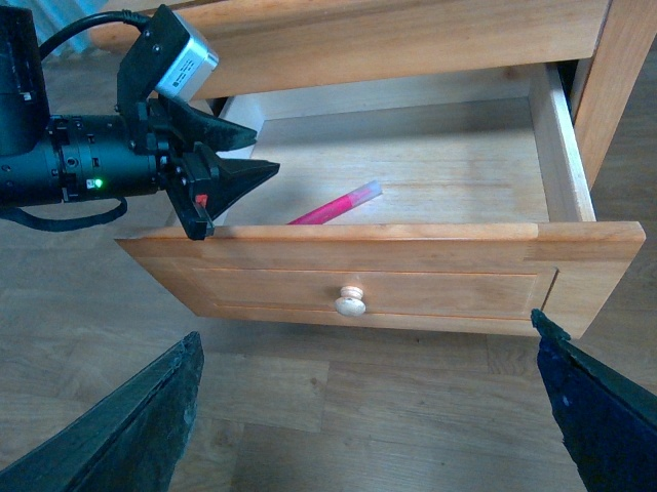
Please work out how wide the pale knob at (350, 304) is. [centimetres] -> Roughly 2.1 cm.
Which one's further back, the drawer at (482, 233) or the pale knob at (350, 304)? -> The pale knob.
